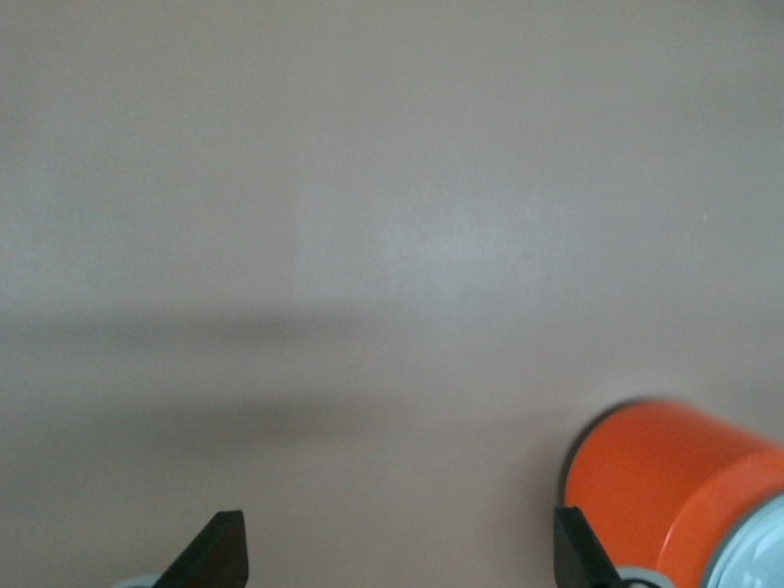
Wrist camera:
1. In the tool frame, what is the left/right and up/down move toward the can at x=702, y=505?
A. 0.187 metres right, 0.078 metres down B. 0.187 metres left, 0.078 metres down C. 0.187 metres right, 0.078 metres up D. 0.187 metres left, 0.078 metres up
A. 0.187 metres right, 0.078 metres down
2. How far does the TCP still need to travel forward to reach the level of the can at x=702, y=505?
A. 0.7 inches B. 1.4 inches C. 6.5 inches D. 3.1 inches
C. 6.5 inches
